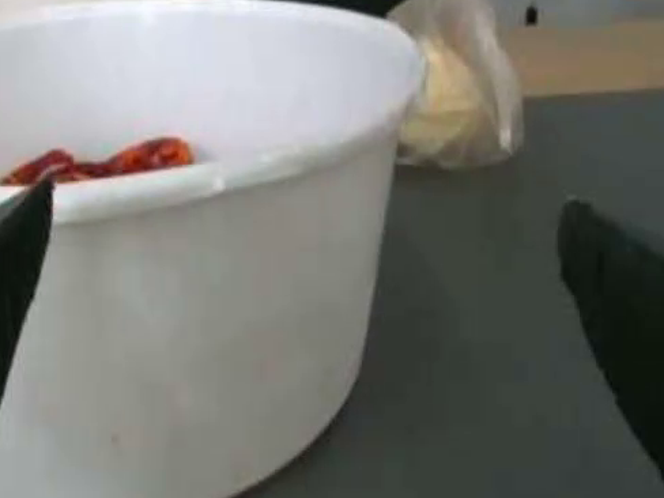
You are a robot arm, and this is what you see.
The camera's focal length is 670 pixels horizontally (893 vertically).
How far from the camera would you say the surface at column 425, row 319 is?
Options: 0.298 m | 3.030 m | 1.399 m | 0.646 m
0.298 m
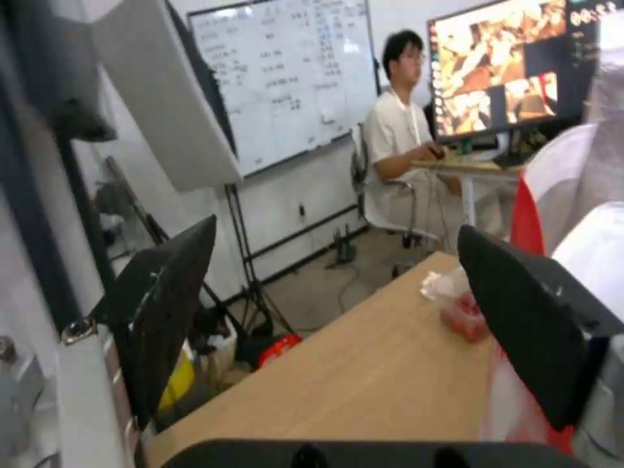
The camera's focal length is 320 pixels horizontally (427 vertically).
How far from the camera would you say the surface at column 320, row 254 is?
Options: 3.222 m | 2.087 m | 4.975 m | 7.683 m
3.222 m
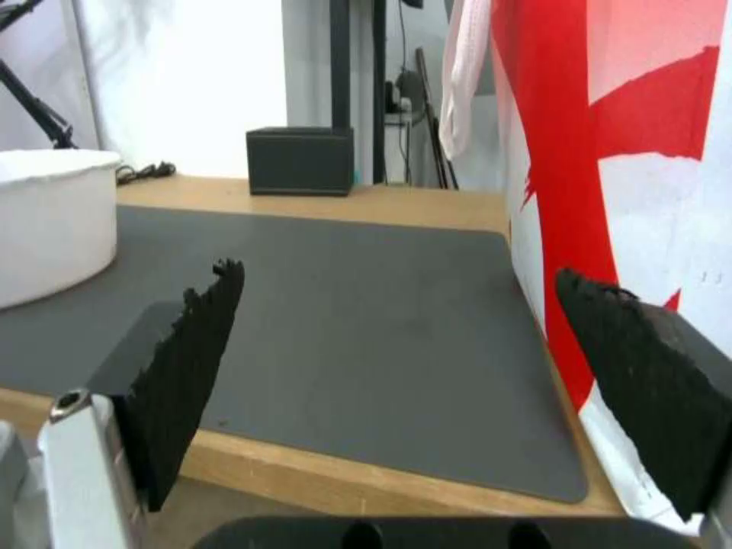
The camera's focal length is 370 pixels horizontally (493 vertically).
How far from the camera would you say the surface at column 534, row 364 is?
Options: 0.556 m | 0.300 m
0.300 m
